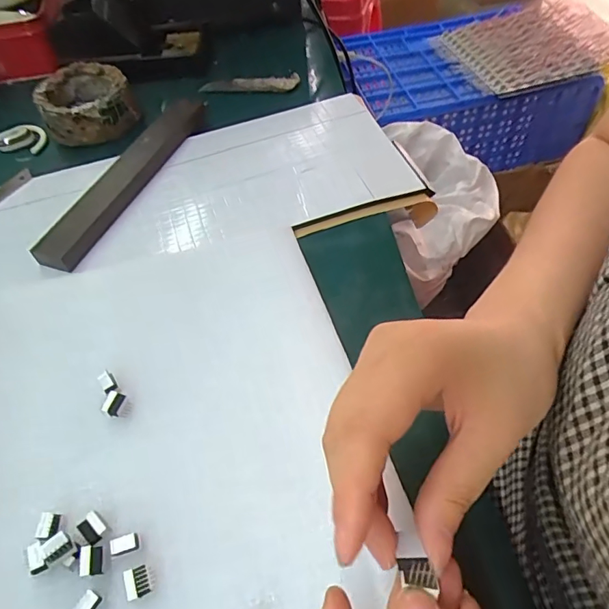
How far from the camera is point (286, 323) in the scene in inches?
12.13

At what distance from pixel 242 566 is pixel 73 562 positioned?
0.077 m

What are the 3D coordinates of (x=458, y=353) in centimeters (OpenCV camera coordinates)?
(5.8, 1.8, 17.9)

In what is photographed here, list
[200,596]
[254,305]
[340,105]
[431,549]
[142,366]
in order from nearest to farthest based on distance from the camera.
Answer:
[431,549] < [200,596] < [142,366] < [254,305] < [340,105]

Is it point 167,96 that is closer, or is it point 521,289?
point 521,289

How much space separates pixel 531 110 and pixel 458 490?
3.636ft

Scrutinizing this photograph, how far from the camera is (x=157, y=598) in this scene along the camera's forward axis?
8.50 inches

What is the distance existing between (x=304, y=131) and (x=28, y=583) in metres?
0.380

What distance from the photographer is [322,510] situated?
0.776ft

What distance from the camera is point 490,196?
0.849 metres

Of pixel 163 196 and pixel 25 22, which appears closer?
pixel 163 196

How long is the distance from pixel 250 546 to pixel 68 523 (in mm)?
89

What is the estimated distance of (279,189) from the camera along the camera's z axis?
1.276ft

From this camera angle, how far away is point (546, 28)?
1.104m

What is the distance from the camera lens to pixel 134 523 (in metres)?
0.233

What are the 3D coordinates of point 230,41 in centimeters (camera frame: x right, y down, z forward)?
(-8.2, -29.2, 53.2)

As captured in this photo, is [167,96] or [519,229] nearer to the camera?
[167,96]

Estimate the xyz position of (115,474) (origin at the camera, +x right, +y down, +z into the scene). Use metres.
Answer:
(-0.098, 0.088, 0.248)

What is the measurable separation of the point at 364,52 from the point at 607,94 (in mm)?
564

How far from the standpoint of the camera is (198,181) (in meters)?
0.398

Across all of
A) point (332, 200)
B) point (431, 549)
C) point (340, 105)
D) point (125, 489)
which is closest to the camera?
point (431, 549)

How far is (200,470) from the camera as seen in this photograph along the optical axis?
0.250 m
